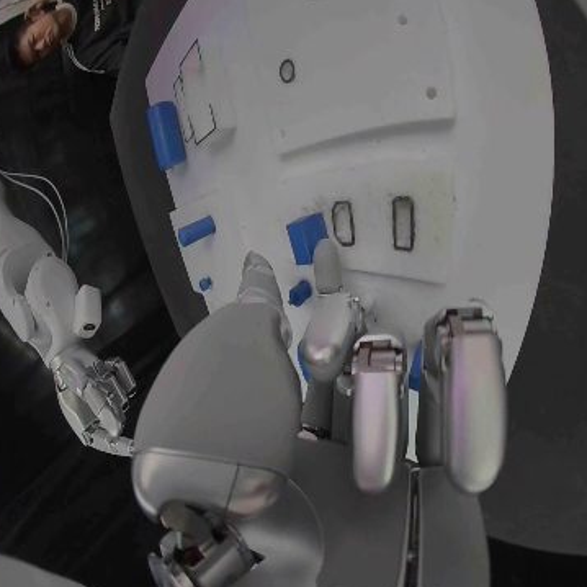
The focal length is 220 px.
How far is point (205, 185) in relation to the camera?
0.717 feet

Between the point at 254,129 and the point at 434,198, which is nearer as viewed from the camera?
the point at 434,198

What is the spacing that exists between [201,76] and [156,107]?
0.083 meters

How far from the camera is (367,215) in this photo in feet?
0.394

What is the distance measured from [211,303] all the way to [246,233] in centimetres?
12.4

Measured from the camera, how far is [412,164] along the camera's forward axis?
0.095 metres

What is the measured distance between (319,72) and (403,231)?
0.085 m

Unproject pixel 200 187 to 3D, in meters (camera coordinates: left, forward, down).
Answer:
(0.103, 0.226, -0.096)

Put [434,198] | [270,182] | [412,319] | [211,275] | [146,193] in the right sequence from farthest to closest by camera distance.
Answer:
[146,193], [211,275], [270,182], [412,319], [434,198]

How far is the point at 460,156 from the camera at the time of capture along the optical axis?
82 millimetres

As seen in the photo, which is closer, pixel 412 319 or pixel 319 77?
pixel 319 77

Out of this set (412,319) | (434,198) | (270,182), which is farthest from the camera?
(270,182)

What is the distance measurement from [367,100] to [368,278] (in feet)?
0.286

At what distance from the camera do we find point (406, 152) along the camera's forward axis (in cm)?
9.9

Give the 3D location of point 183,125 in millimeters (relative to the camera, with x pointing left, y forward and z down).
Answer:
(112, 189, -141)

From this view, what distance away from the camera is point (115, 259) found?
72.9 cm

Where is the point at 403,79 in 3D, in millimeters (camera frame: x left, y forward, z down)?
(-51, 79, -81)

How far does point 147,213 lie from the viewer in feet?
1.271

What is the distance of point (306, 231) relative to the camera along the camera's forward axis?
0.420ft

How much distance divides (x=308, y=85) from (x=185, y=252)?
24.5 cm

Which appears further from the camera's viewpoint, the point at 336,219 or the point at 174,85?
the point at 174,85

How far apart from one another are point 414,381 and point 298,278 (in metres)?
0.111

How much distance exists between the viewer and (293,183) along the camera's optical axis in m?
0.143
